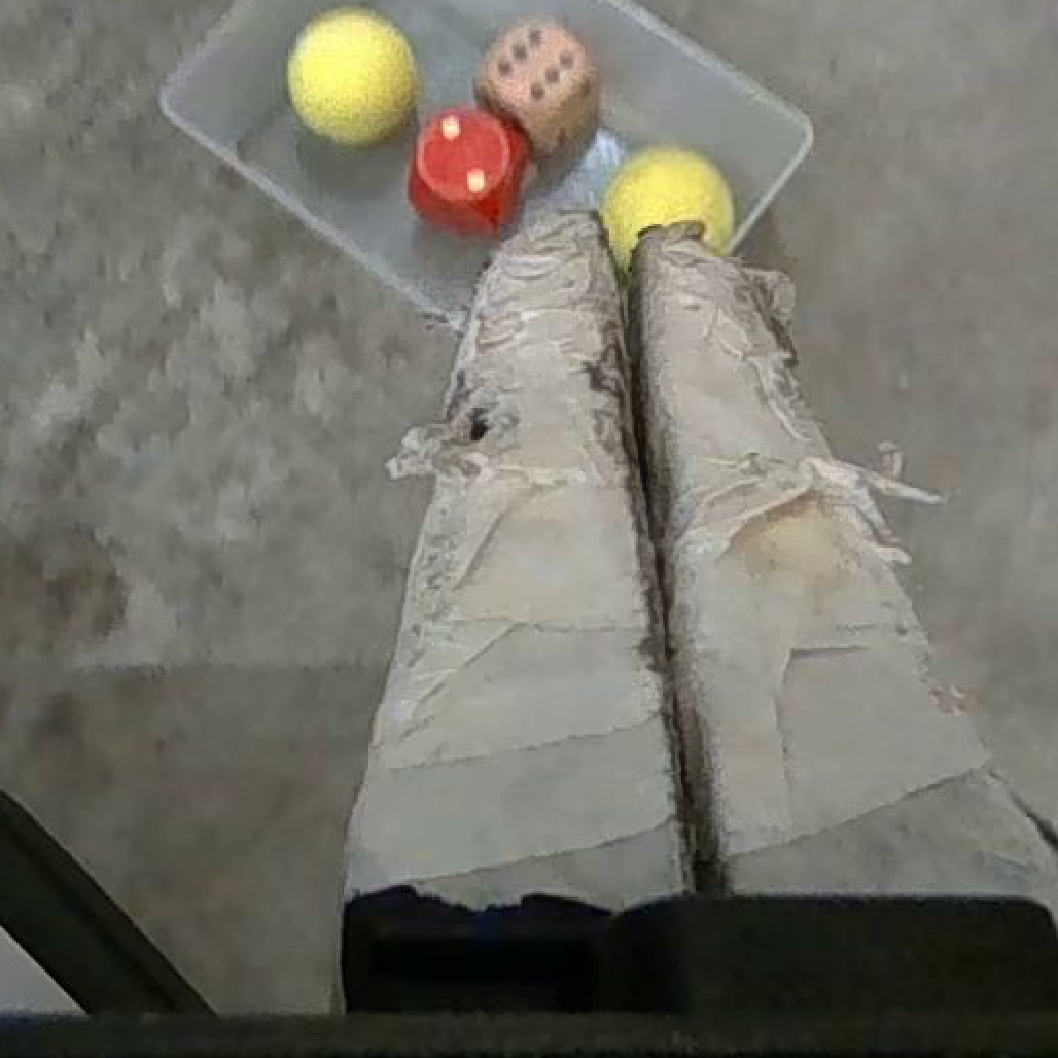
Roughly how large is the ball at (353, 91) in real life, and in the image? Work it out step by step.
Physical size ≈ 6.7 cm
Endpoints: (353, 9), (353, 143)
Size in the image = 143 - 9 = 134 px
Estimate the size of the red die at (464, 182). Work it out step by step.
Physical size ≈ 6.0 cm
Endpoints: (453, 229), (483, 109)
Size in the image = sqrt((483 - 453)^2 + (229 - 109)^2) = 124 px
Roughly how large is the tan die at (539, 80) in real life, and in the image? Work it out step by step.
Physical size ≈ 6.4 cm
Endpoints: (496, 42), (592, 126)
Size in the image = sqrt((592 - 496)^2 + (126 - 42)^2) = 128 px
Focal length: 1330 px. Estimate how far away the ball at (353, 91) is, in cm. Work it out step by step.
Distance from the camera = focal length * physical size / size in the image = 1330 * 6.7 / 134 = 66.5 cm
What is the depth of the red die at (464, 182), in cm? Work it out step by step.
Distance from the camera = focal length * physical size / size in the image = 1330 * 6.0 / 124 = 64.4 cm
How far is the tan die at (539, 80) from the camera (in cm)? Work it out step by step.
Distance from the camera = focal length * physical size / size in the image = 1330 * 6.4 / 128 = 66.5 cm
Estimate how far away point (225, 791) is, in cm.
62.0
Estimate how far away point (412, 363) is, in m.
0.667
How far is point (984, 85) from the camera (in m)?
0.686
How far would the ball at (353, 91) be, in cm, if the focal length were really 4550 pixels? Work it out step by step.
Distance from the camera = focal length * physical size / size in the image = 4550 * 6.7 / 134 = 227.5 cm
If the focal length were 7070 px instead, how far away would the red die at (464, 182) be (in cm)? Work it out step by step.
Distance from the camera = focal length * physical size / size in the image = 7070 * 6.0 / 124 = 342.1 cm
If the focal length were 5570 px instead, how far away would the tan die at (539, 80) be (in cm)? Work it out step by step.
Distance from the camera = focal length * physical size / size in the image = 5570 * 6.4 / 128 = 278.5 cm
